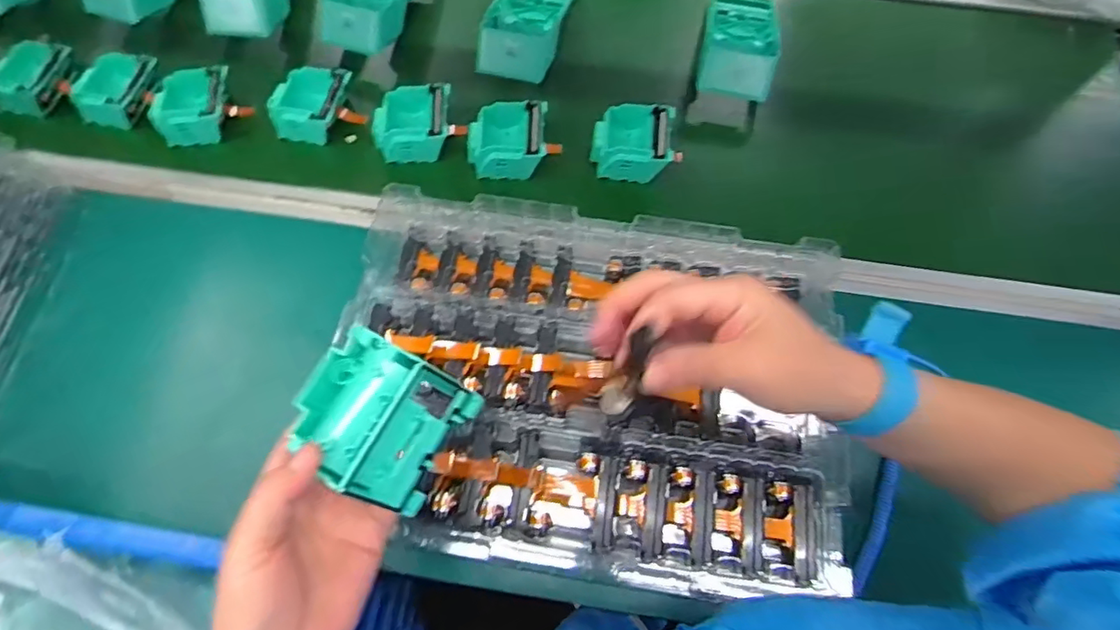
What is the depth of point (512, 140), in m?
0.559
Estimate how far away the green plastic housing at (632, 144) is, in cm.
58.9
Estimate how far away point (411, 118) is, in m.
0.567
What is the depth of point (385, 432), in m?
0.268
